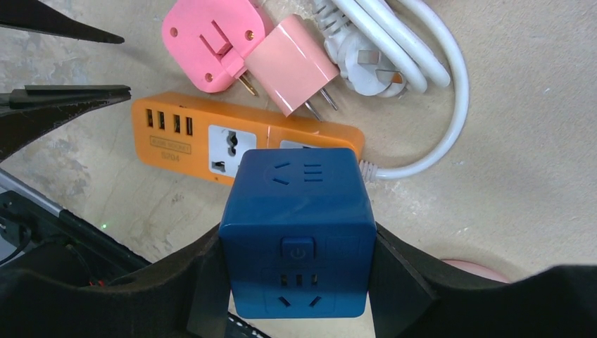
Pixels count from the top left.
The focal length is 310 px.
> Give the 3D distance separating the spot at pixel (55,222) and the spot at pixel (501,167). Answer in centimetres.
41.1 centimetres
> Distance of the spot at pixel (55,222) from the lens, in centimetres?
32.1 centimetres
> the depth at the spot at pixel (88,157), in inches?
11.1 inches
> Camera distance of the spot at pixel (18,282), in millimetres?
36 millimetres
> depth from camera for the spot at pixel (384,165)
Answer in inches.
8.1 inches
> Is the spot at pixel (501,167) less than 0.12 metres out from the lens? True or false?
false
